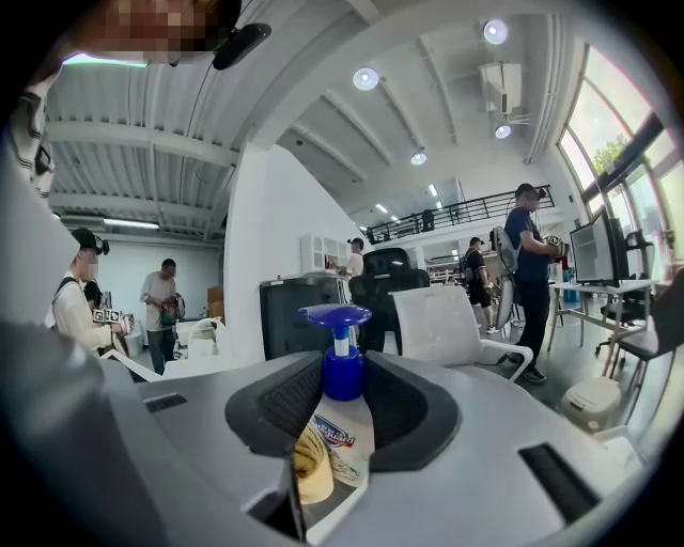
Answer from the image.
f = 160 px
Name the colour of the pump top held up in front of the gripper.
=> Blue
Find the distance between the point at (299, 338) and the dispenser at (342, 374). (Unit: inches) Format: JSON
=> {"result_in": 41.1}
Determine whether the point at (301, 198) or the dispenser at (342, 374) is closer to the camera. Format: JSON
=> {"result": "dispenser at (342, 374)"}
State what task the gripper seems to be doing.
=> Gripping or handling a pump bottle
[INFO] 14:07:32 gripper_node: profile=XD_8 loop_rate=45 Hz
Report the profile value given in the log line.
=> The profile value is XD_8.
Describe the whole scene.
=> A fisheye view shows a gripper around a pump bottle in a bright, white-walled workspace with a high ceiling. Several people stand around the room, some of them holding devices. There are office chairs, a desk with a monitor, large windows on the right and a railed upper level at the back.
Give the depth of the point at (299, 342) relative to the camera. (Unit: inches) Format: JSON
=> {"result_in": 39.9}
